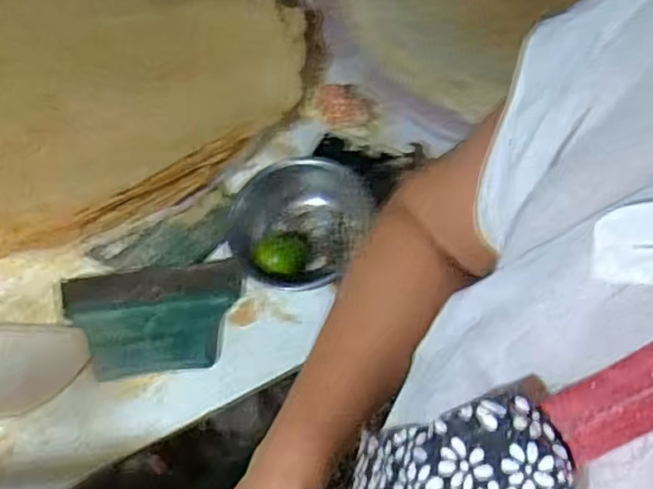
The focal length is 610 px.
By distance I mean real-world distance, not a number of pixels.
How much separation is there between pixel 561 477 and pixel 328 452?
0.163m

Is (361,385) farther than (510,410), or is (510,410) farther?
(361,385)

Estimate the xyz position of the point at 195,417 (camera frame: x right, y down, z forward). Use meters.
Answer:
(-0.136, 0.179, 0.626)

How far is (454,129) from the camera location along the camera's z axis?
821 mm

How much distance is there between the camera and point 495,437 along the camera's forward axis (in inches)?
8.98

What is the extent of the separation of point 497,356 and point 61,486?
1.669 ft

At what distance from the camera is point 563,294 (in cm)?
21.8

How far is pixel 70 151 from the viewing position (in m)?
0.740

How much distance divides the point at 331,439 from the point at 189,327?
354 mm

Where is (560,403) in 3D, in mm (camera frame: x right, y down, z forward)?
(81, 55, 212)

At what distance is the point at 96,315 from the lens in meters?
0.669

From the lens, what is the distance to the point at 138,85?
0.797m

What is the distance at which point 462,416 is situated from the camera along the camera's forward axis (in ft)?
0.777

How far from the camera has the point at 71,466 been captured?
0.596 m

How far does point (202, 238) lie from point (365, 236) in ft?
0.643

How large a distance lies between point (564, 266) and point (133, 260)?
59.4 centimetres

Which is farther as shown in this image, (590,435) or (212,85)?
(212,85)

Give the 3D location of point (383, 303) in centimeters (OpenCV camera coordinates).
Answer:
(3.6, 3.7, 38.6)

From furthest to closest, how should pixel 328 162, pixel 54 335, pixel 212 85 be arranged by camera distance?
pixel 212 85, pixel 328 162, pixel 54 335

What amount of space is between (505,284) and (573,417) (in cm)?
5.6

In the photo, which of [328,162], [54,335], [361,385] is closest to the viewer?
[361,385]

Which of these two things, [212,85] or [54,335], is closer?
[54,335]

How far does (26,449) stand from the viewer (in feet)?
1.966
